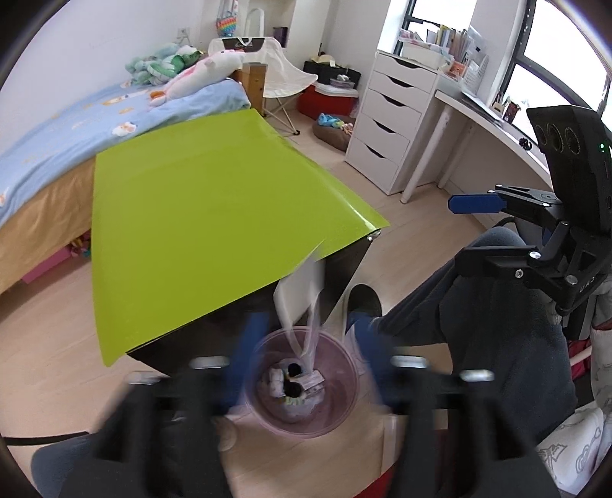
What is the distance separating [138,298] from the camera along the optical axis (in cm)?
22.7

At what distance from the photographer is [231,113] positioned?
58.8 cm

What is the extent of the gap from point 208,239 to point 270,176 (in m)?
0.182

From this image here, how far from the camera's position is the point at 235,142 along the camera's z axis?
47.8 cm

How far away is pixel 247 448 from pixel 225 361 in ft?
1.809

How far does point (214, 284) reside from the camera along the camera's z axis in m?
0.260

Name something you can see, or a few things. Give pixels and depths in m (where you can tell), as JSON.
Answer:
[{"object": "flat lilac-and-white printed cardboard box", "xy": [300, 291]}, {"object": "round pale-pink plastic waste bin", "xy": [344, 413], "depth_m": 0.346}, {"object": "lime-green-topped table", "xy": [215, 230], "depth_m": 0.310}]

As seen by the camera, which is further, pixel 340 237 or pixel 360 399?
pixel 360 399

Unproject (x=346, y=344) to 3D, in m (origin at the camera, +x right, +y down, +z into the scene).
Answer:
(0.101, 0.226, 0.592)

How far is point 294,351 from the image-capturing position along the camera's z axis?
524 mm

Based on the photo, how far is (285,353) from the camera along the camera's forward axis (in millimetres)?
517

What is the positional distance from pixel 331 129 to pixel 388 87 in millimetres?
575

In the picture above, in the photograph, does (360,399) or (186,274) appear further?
(360,399)

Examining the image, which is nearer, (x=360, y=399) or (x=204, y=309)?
(x=204, y=309)

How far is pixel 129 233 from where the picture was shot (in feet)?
0.915

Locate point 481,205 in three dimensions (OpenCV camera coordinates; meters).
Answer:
(0.160, -0.050, 0.171)

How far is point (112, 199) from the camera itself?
12.37 inches

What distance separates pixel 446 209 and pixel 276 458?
1.430m
